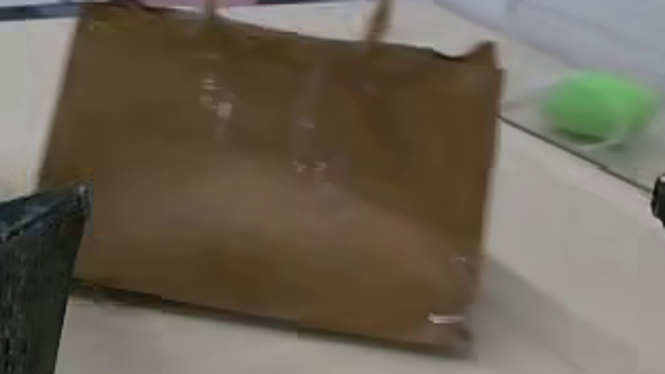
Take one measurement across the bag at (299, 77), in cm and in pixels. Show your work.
Actual span ≈ 18.8 cm
Endpoints: (75, 39), (496, 111)
Span in the image = √((496 - 75)² + (111 - 39)²) = 427 px
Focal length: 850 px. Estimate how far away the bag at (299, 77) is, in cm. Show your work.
Depth = focal length · actual span / span in the image = 850 · 18.8 / 427 = 37.4 cm
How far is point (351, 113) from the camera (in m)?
0.376
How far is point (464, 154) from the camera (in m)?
0.374
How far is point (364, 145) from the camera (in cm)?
37.7
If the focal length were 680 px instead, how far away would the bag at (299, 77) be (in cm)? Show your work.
Depth = focal length · actual span / span in the image = 680 · 18.8 / 427 = 29.9 cm
